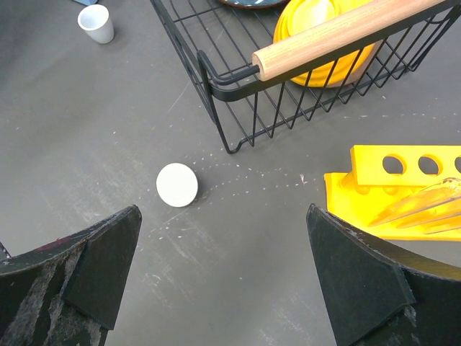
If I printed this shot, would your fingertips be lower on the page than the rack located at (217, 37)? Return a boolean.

true

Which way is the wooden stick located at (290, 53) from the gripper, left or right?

right

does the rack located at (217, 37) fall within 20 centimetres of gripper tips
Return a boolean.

false

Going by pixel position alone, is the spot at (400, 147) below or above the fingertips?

above

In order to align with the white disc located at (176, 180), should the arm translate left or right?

left

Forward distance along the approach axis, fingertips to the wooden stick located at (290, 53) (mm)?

85 millimetres

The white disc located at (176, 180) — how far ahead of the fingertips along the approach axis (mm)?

133 millimetres

